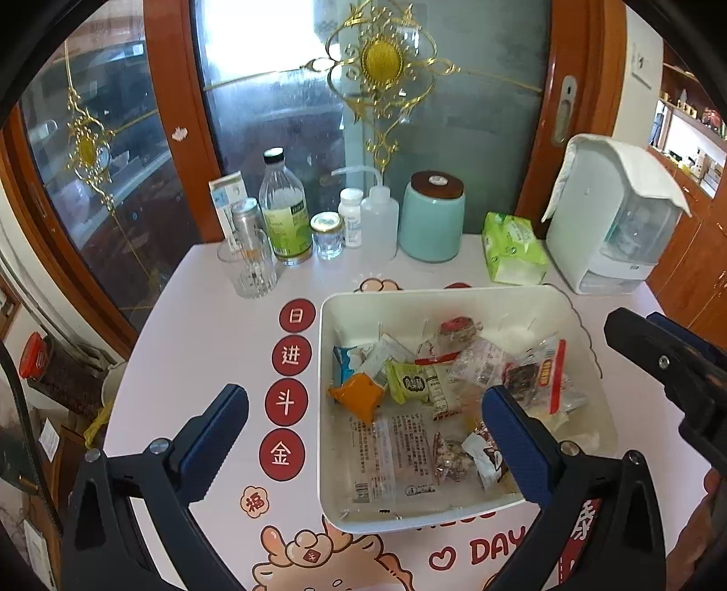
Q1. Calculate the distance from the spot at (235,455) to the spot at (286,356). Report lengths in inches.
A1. Around 5.8 inches.

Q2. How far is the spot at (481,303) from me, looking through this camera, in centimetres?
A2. Maybe 32.5 centimetres.

